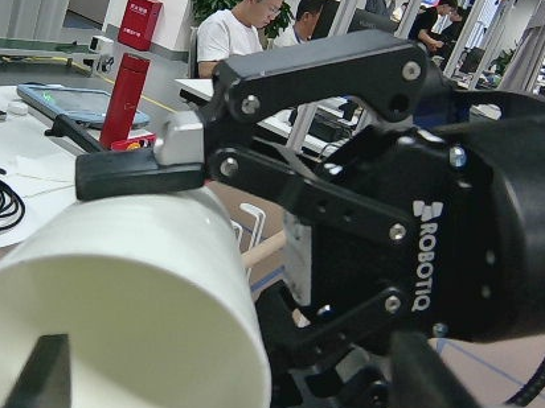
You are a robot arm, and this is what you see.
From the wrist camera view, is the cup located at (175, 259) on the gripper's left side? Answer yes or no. Yes.
